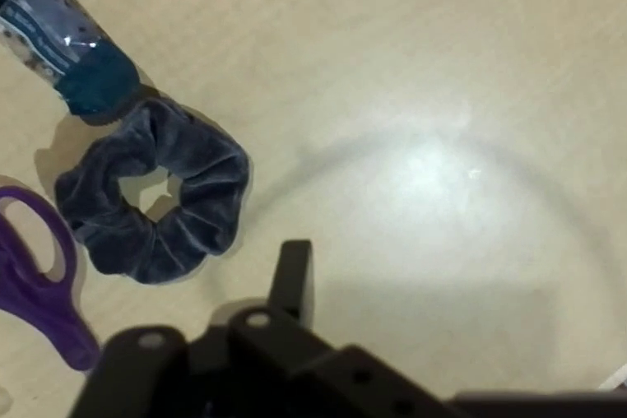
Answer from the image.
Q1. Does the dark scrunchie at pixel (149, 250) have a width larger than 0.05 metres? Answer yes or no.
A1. Yes.

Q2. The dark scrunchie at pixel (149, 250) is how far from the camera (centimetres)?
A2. 34.1 centimetres.

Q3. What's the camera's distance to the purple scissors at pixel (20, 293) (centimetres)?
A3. 33.7 centimetres.

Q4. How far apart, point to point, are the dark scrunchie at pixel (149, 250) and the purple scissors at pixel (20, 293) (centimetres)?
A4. 7.4 centimetres.

